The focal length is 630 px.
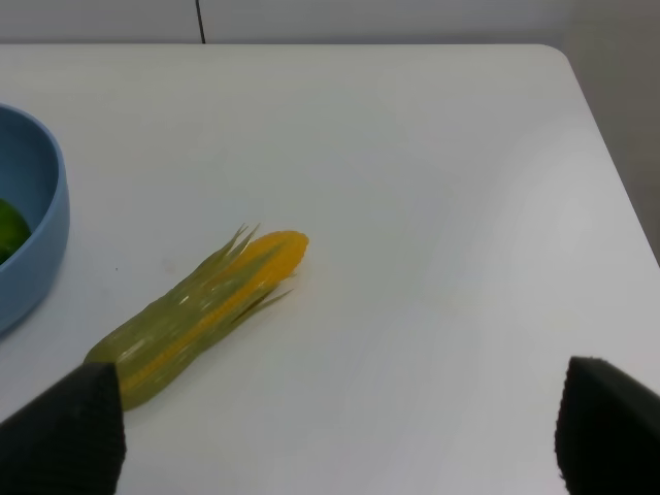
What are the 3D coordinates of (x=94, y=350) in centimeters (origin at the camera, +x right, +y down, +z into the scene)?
(-14.9, 6.4, 39.6)

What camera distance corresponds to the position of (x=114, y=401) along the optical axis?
117 mm

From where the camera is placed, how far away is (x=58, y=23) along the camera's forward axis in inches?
26.72

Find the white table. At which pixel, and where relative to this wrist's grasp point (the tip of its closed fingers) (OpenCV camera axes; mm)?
(413, 155), offset (72, -116, 461)

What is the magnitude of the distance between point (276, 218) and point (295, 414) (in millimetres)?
177

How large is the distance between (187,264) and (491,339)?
0.237 m

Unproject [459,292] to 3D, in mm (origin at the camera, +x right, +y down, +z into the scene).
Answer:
(97, 34, 480)

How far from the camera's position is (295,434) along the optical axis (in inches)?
15.85

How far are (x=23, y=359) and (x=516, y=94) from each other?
19.98 inches

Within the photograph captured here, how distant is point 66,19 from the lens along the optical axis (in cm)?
67.6

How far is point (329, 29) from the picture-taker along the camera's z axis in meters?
0.696

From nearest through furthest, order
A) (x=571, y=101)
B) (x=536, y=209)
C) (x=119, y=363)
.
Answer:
1. (x=119, y=363)
2. (x=536, y=209)
3. (x=571, y=101)

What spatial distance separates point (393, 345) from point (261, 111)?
0.944 feet

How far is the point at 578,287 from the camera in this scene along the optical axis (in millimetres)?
486

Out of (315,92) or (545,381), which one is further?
(315,92)

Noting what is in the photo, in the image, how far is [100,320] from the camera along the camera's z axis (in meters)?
0.455

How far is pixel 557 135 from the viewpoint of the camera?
1.981ft

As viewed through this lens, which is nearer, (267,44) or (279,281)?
(279,281)
